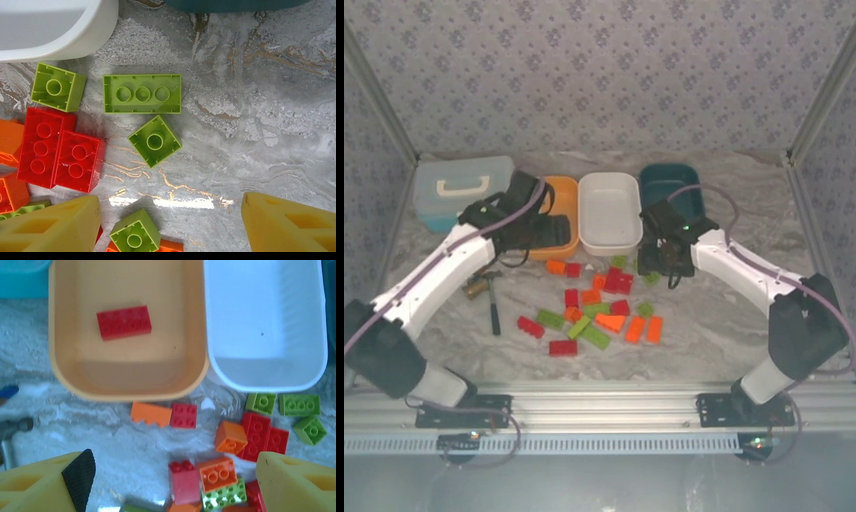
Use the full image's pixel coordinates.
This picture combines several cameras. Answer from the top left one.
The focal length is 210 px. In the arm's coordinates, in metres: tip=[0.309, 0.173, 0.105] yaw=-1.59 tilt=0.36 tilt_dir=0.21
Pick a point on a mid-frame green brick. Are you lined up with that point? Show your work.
Mid-frame green brick: at (154, 140)
Going straight down, the gripper lands at: (179, 156)
Gap right in the image ≈ -0.018 m
Gap up in the image ≈ 0.017 m
Image right, in the arm's axes = (cos(yaw), sin(yaw)) = (cos(-1.59), sin(-1.59)) = (-0.019, -1.000)
Image up, in the arm's axes = (-sin(yaw), cos(yaw)) = (1.000, -0.019)
Move = gap right × image right + gap up × image up = -0.018 × (-0.019, -1.000) + 0.017 × (1.000, -0.019) = (0.017, 0.018) m
Target = tip + move = (0.309, 0.173) + (0.017, 0.018) = (0.326, 0.191) m
Length of the move = √(0.017² + 0.018²) = 0.025 m
Lined up (within 0.02 m)? 0.025 ≥ 0.02, so no
